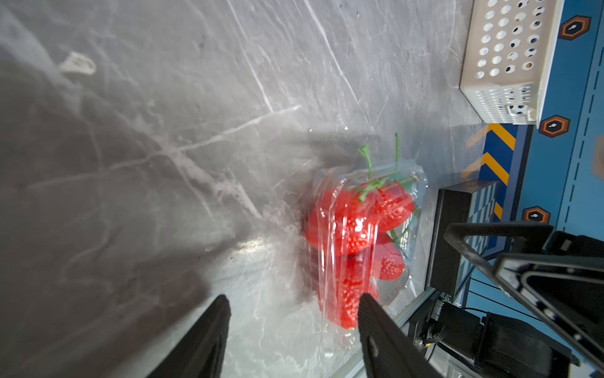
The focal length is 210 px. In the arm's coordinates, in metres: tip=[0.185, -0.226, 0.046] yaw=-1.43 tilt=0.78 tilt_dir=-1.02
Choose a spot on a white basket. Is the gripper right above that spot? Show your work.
White basket: pixel (510, 48)
Spot straight below the gripper: (258, 274)
Offset right in the image ≈ 0.344 m
Offset up in the image ≈ 0.178 m
Image right, in the arm's axes = (cos(yaw), sin(yaw)) = (cos(-1.43), sin(-1.43)) = (0.140, -0.990)
Image up, in the arm's axes = (-sin(yaw), cos(yaw)) = (0.990, 0.140)
Move = offset right × image right + offset up × image up = 0.344 × (0.140, -0.990) + 0.178 × (0.990, 0.140) = (0.224, -0.316) m
New position = tip + move = (0.185, -0.226) + (0.224, -0.316) = (0.409, -0.542) m
Distance to move = √(0.224² + (-0.316)²) = 0.387 m
Lined up (within 0.02 m)? 0.387 ≥ 0.02, so no
